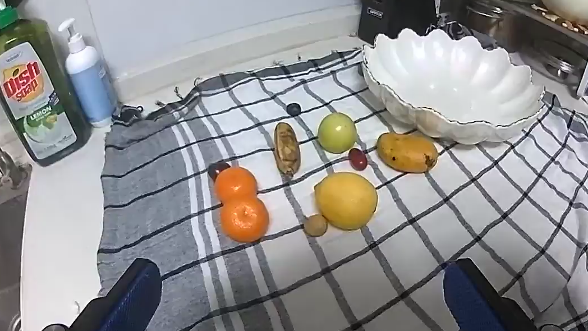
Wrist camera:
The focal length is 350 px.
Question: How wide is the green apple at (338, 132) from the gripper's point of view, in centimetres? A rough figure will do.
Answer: Close to 5 centimetres.

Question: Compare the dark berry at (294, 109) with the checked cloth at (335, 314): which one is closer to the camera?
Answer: The checked cloth is closer.

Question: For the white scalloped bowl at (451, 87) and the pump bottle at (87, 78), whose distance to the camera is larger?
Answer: The more distant is the white scalloped bowl.

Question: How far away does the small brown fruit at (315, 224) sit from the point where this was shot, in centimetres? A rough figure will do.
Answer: About 33 centimetres.

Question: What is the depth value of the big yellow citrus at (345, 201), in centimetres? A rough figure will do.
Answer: Somewhere near 32 centimetres.

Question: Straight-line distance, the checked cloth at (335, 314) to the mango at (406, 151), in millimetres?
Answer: Roughly 198 millimetres in a straight line.

